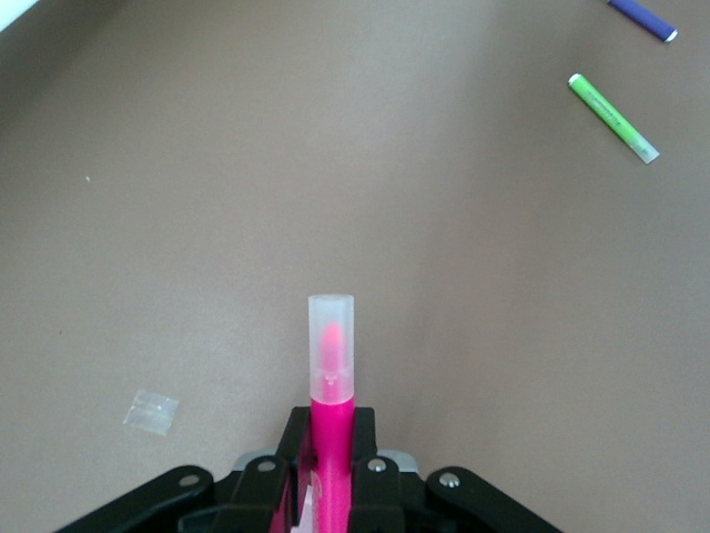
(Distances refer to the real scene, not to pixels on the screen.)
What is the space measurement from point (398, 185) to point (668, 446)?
328 mm

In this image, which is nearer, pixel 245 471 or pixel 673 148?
pixel 245 471

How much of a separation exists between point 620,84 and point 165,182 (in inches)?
20.67

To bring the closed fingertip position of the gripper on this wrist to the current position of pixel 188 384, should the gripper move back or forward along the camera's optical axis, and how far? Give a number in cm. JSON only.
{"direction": "forward", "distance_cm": 14.6}

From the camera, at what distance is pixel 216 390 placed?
31.2 cm

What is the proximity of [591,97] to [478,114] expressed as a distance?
0.14 metres

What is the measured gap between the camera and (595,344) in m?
0.39

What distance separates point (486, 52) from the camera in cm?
48.8

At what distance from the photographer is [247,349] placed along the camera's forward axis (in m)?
0.33

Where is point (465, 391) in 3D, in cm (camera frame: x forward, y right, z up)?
(34.8, 8.7, -9.7)

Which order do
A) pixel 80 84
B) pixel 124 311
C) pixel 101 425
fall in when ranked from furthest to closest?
1. pixel 80 84
2. pixel 124 311
3. pixel 101 425

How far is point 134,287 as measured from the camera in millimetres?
325

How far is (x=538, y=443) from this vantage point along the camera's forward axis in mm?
346

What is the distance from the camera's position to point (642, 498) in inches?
13.68

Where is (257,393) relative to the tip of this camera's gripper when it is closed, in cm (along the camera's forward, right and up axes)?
(15.3, -6.4, -2.8)

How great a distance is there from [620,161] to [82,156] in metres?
0.53

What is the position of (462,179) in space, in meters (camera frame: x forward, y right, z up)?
(0.420, 0.101, 0.090)

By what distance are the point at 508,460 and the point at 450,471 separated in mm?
262

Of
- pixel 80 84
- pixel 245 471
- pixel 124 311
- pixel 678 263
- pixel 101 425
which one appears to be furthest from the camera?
pixel 678 263

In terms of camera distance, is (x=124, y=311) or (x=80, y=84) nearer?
(x=124, y=311)

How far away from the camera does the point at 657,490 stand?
1.155 feet

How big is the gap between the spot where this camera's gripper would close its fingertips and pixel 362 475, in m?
0.05

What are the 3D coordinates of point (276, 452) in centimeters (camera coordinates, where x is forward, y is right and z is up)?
(12.9, -2.5, -5.5)

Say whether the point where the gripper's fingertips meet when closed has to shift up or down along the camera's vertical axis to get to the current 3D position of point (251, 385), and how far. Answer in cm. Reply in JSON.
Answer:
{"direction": "down", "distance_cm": 2.3}

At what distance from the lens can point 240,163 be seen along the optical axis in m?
0.38

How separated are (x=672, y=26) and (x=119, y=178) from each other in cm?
70.5

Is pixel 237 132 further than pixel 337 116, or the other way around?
pixel 337 116
